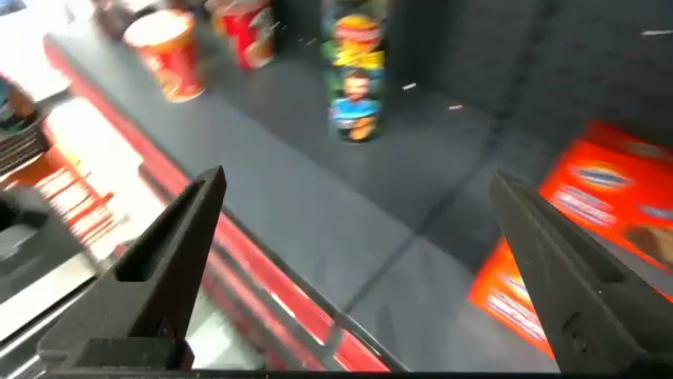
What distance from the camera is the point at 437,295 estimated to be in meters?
0.335

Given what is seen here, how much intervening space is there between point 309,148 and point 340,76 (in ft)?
0.357

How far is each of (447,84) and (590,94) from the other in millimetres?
153

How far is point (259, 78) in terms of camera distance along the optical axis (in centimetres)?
57.0

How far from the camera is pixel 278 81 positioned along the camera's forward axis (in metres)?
0.560

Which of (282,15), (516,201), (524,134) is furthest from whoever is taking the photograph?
(282,15)

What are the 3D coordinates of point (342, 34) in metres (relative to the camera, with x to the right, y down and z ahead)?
(0.007, -0.157, 0.352)

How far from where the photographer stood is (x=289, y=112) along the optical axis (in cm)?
51.3

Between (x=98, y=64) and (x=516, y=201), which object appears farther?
(x=98, y=64)

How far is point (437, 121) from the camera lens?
0.476 m

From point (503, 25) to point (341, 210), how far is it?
257 mm

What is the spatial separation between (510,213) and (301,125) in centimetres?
40.8

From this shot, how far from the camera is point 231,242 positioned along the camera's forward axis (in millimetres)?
419

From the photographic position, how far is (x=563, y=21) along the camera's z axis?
0.313m

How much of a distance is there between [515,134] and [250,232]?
1.099 ft

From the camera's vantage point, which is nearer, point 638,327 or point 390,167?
point 638,327

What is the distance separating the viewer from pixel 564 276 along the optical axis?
0.083 meters

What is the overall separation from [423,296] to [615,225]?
0.694ft

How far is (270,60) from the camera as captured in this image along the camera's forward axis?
59.6 cm

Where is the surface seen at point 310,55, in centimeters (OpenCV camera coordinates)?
(-4.2, -22.7, 59.0)

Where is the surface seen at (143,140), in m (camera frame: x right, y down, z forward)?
(-0.282, -0.069, 0.504)

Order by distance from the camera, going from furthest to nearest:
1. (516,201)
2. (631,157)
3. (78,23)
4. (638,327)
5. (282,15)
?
(78,23)
(282,15)
(631,157)
(516,201)
(638,327)
